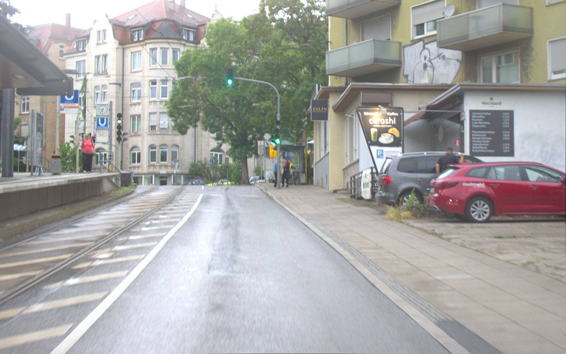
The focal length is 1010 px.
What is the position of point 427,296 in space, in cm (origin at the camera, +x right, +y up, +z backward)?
(164, -137, -1129)

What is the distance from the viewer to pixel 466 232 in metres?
20.0

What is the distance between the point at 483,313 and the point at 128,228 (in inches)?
461

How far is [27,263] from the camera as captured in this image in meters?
13.9

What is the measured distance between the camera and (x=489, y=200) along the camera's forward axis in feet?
77.3

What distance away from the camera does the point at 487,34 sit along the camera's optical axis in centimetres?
3768

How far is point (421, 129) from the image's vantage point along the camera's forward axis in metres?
40.4

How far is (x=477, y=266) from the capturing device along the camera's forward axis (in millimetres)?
14232

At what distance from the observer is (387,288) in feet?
40.0

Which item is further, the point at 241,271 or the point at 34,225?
the point at 34,225

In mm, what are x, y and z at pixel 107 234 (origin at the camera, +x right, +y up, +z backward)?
(-3269, -1155, -19053)

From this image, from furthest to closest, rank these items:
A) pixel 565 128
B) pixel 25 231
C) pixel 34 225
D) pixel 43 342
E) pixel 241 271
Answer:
pixel 565 128 > pixel 34 225 > pixel 25 231 > pixel 241 271 > pixel 43 342

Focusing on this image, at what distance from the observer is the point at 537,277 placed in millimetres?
12697

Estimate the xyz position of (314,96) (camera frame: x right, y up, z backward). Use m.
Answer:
(1.90, 4.26, -56.52)

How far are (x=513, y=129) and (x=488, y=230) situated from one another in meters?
13.1

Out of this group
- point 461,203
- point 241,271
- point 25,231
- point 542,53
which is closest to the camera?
point 241,271

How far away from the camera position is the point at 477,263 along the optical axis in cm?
1460

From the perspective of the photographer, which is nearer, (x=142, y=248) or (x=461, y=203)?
(x=142, y=248)

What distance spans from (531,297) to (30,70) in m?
17.3

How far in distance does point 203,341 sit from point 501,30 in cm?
3088

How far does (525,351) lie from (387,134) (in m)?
24.8

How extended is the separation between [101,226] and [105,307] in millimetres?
11467

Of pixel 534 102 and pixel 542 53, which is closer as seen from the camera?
pixel 534 102
